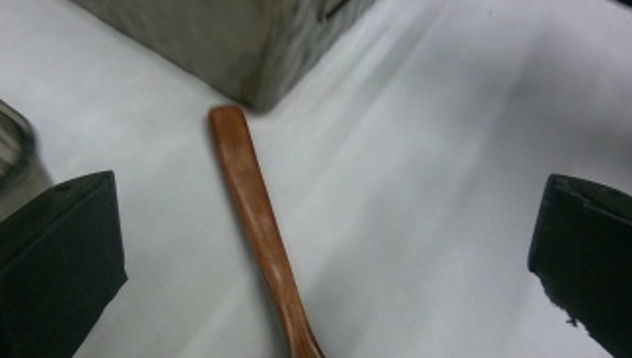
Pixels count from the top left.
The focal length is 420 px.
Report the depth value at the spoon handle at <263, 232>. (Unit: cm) ~15cm
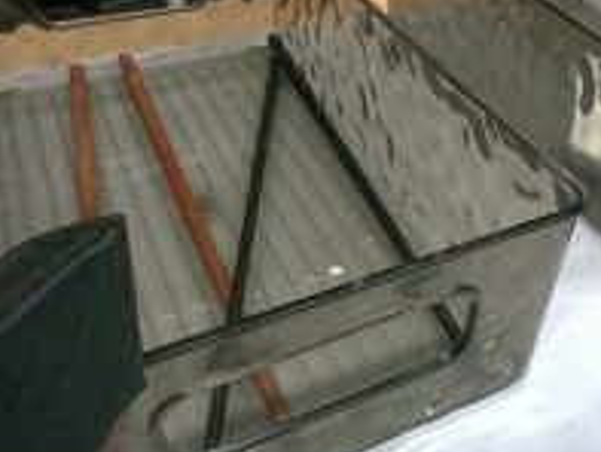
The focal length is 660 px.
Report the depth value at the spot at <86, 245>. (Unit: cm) ~8cm
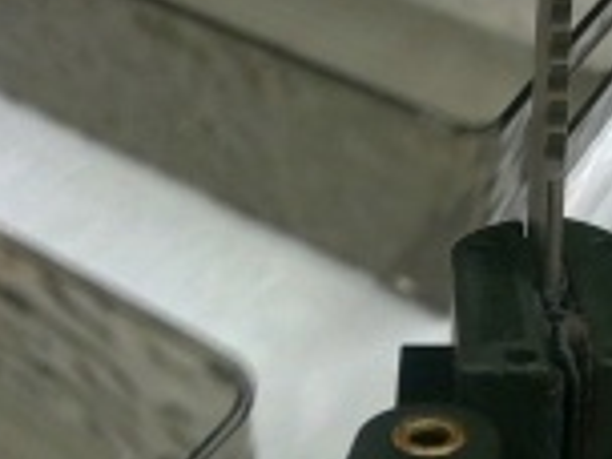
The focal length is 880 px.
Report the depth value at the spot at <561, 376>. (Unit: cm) ~8cm
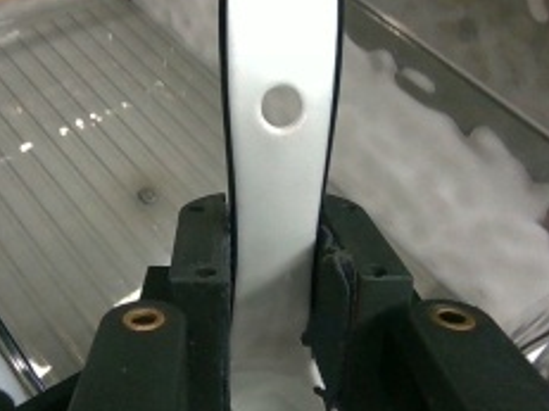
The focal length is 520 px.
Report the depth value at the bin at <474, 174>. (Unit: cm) ~19cm
